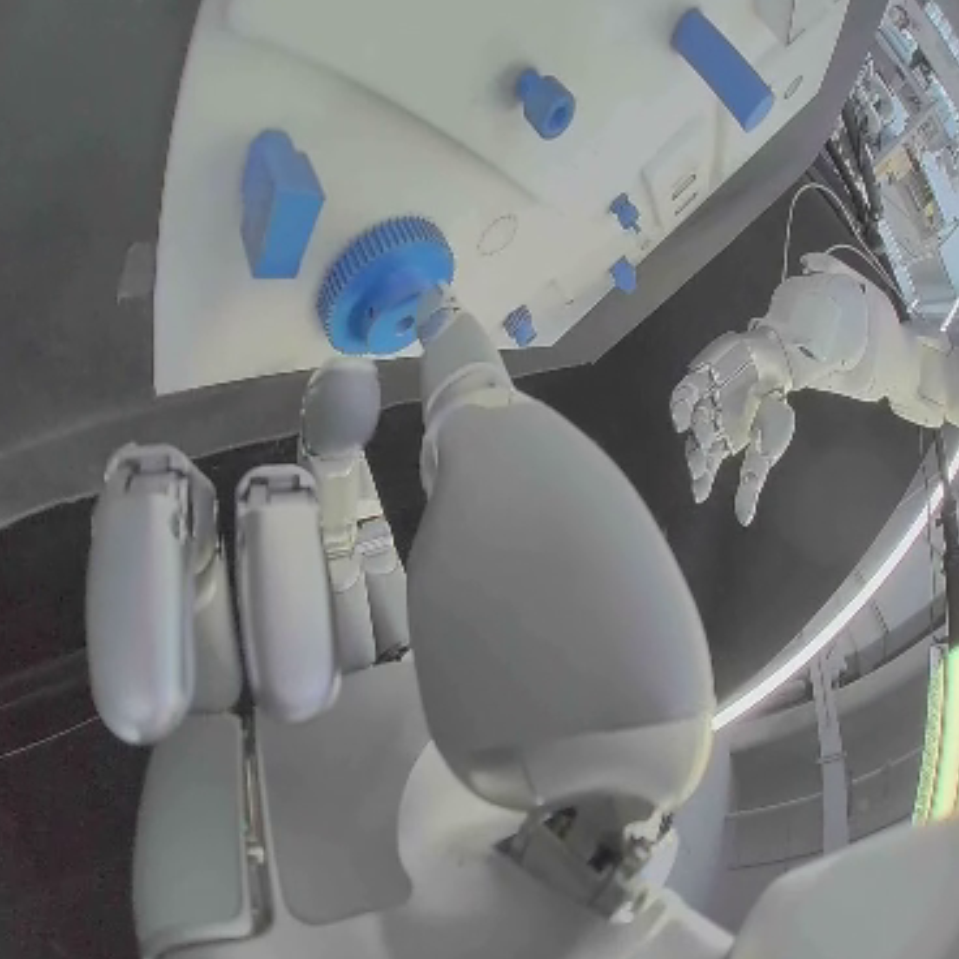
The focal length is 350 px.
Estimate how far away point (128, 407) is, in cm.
11.6
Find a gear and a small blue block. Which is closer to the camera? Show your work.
Gear: pixel (381, 282), depth ≈ 12.6 cm
Small blue block: pixel (280, 199), depth ≈ 6.3 cm
Depths: 6.3 < 12.6
Closer to the camera: small blue block
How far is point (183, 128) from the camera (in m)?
0.055
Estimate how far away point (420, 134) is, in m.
0.094
